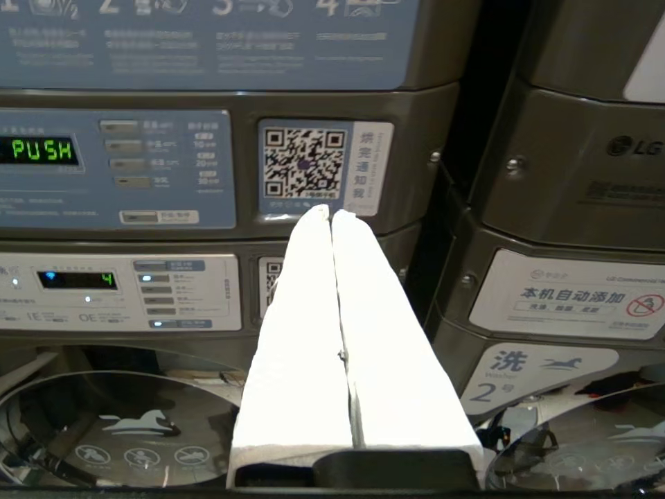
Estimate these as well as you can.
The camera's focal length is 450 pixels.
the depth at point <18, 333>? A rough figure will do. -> about 0.44 m
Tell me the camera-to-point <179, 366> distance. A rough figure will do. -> about 0.53 m
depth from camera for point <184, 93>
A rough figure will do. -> about 0.30 m
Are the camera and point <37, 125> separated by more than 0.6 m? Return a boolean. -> false
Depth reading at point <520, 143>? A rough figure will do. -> about 0.38 m
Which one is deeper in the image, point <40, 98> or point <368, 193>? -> point <368, 193>
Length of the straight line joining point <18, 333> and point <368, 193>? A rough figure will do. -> about 0.39 m
